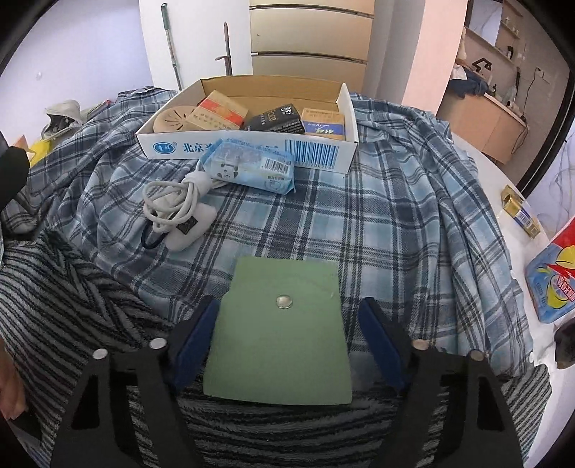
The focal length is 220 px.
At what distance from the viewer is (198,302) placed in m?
0.134

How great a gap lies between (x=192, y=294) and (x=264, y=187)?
10.1 cm

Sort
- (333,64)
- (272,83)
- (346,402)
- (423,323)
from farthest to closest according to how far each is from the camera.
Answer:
(333,64) → (272,83) → (423,323) → (346,402)

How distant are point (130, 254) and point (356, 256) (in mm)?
182

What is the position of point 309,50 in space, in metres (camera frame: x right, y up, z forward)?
(0.098, 0.817, 0.690)

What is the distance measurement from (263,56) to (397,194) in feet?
3.139

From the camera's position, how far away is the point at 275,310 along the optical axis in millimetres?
115

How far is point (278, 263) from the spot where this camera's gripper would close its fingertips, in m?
0.027

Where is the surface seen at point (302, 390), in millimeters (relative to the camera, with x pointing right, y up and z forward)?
(7, -67, 83)

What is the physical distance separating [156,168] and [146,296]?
15.9cm

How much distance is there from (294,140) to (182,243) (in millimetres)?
127

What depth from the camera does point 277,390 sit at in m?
0.083

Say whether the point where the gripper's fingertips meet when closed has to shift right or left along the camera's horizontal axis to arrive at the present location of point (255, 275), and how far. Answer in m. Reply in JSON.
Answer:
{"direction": "left", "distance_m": 0.020}

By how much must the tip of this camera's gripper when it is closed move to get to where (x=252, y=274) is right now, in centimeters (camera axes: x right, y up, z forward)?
(-2.2, 1.5, 0.5)

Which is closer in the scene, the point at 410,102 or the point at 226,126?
the point at 226,126

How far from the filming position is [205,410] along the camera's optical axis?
2.94 inches

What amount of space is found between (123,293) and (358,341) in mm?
159

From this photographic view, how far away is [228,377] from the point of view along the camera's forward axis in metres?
0.086

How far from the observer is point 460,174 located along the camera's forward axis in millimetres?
171

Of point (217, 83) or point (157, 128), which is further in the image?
point (217, 83)

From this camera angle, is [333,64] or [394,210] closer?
[394,210]

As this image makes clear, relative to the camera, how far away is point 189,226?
0.471 feet

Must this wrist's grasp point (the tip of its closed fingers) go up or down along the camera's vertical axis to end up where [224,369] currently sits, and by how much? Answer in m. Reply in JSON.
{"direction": "down", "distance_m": 0.024}

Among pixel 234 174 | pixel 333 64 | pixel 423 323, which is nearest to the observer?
pixel 423 323

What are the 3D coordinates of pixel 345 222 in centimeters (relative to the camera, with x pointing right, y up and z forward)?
(4.8, 1.4, 17.4)

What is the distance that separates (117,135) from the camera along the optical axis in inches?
8.97

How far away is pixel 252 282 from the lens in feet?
0.424
